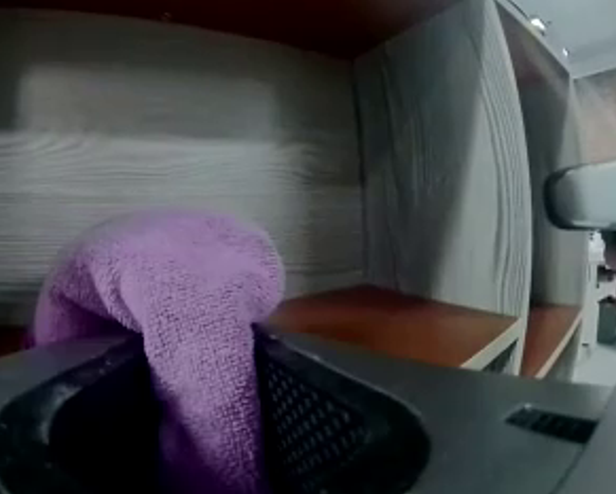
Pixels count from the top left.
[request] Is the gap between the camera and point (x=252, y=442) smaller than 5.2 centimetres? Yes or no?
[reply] No
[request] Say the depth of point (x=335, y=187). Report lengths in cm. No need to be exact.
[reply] 27 centimetres
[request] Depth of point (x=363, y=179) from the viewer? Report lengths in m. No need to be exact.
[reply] 0.29 metres
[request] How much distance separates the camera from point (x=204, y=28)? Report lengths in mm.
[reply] 185 millimetres
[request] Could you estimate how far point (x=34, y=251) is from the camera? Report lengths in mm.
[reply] 142 millimetres
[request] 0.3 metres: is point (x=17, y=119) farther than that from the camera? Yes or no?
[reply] No
